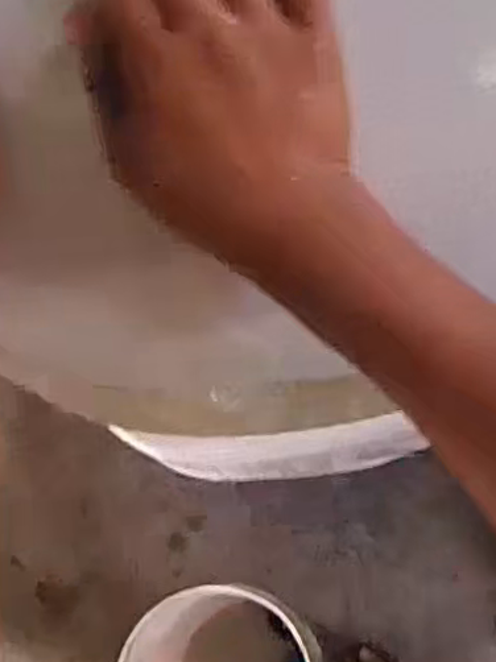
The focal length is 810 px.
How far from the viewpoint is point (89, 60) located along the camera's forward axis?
0.322 m

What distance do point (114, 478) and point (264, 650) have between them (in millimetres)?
422

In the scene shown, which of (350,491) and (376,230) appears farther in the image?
(350,491)

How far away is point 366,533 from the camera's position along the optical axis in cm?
138.0

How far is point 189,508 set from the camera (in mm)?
1480

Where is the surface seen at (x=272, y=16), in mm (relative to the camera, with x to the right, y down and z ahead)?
(9, -114, 311)

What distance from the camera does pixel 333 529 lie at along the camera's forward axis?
4.581 ft

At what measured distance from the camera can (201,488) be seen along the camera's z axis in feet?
4.864

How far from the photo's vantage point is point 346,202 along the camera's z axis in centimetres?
32.1

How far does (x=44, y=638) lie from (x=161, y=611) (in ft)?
1.306

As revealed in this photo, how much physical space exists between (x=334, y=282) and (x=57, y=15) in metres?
0.143

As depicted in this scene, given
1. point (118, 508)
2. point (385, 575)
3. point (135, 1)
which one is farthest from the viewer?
point (118, 508)

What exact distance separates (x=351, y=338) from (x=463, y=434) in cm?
6.3

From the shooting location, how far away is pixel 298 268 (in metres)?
0.323

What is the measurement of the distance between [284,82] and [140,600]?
131.2cm

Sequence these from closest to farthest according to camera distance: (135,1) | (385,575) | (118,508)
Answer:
(135,1)
(385,575)
(118,508)

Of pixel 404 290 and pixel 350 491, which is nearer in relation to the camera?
pixel 404 290

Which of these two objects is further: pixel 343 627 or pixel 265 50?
pixel 343 627

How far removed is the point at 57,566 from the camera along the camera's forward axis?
1502 millimetres

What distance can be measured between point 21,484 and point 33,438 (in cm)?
8.9

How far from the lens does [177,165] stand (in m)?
0.317

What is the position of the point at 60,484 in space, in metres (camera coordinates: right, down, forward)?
(-0.355, 0.293, 1.523)

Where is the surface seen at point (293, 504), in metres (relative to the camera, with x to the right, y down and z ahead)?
(0.082, 0.314, 1.429)
